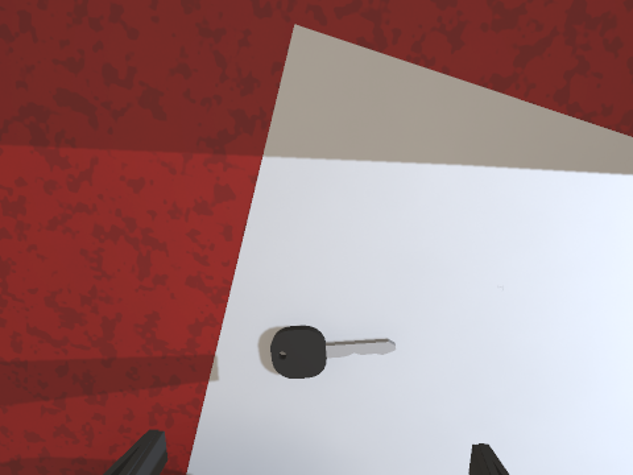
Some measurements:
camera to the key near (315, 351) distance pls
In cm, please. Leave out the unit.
17
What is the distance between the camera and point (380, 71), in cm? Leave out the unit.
14
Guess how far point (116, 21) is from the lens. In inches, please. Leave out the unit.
6
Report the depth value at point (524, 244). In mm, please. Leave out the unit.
155
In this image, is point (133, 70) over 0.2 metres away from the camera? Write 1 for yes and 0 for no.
0
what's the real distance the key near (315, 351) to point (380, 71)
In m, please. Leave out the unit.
0.12
